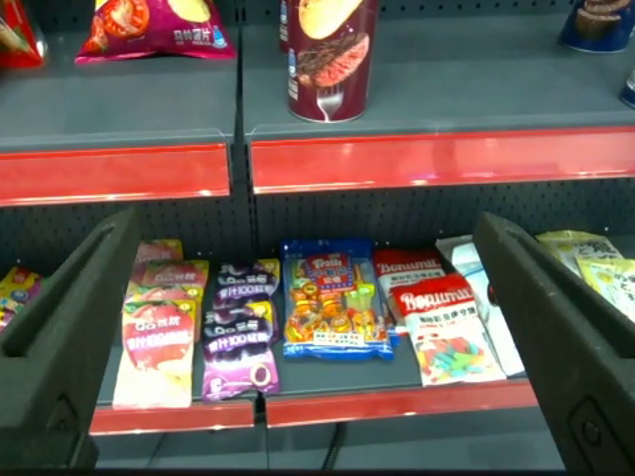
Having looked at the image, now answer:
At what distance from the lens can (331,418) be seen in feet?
2.027

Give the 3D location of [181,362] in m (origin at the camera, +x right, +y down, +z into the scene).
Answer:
(-0.198, 0.183, 0.604)

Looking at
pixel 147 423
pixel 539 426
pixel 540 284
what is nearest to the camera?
pixel 540 284

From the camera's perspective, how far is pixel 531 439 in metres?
1.001

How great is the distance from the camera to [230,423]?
0.597m

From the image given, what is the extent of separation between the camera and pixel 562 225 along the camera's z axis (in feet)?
2.866

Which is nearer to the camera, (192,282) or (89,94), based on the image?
(89,94)

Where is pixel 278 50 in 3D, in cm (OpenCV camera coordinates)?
(-4.3, -20.4, 46.7)

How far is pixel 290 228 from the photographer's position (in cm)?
76.8

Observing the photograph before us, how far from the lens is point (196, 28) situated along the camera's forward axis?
0.427 meters

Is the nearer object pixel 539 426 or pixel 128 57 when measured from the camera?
pixel 128 57

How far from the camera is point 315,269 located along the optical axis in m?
0.727

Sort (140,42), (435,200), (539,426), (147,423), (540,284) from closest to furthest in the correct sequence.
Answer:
1. (540,284)
2. (140,42)
3. (147,423)
4. (435,200)
5. (539,426)

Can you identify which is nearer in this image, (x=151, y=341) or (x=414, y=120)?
(x=414, y=120)

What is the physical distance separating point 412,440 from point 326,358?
469 millimetres

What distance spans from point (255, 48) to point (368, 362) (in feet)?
1.492

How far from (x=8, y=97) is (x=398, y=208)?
1.964 ft

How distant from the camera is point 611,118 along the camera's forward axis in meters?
0.353

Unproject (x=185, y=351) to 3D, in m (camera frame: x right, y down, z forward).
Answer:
(-0.194, 0.168, 0.612)

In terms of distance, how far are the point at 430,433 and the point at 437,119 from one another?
84.8cm

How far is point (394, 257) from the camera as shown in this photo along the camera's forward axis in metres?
0.797

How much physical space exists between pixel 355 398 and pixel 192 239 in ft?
1.266

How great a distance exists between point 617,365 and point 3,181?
0.381 meters
